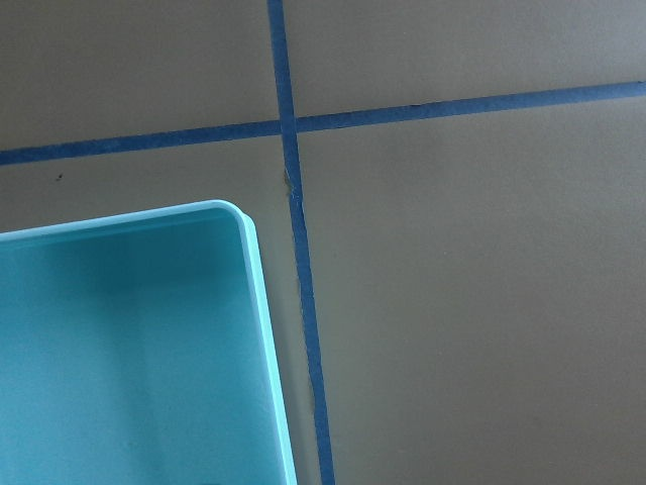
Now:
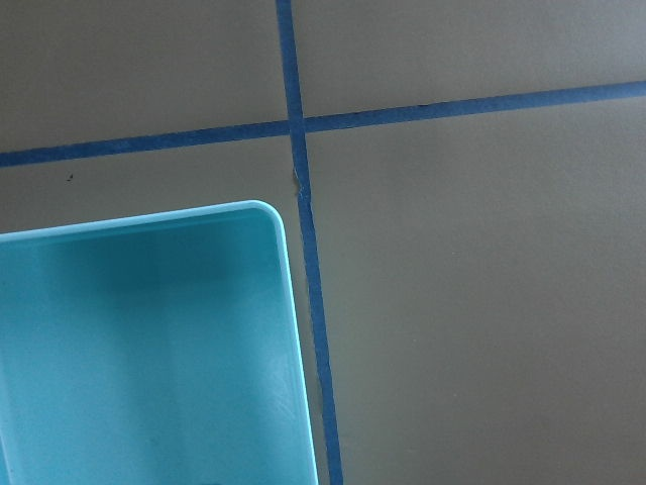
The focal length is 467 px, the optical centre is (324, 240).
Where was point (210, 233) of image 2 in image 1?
[201, 234]
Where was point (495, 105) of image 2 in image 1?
[486, 105]
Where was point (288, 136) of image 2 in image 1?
[279, 136]
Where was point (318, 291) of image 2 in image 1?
[310, 292]
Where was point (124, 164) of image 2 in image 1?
[114, 163]
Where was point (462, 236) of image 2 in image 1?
[454, 237]
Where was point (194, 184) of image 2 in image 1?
[184, 184]
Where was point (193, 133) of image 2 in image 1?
[183, 133]
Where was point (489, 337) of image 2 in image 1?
[480, 338]
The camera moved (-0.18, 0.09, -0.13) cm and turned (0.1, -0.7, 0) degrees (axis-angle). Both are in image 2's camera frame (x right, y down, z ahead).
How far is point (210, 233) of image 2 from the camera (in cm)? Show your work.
Match in image 1: (201, 234)
Lens distortion: small
With the camera's turn undone = (201, 234) rotated by (-0.1, 0.7, 0) degrees = (207, 235)
Disparity in x = 207 - 210 = -3 px, too small to triangulate
Depth by eye ≈ 32.9 cm
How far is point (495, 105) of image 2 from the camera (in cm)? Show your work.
Match in image 1: (486, 105)
Lens distortion: small
With the camera's turn undone = (486, 105) rotated by (-0.1, 0.7, 0) degrees = (492, 105)
Disparity in x = 492 - 495 = -3 px, too small to triangulate
Depth by eye ≈ 32.8 cm
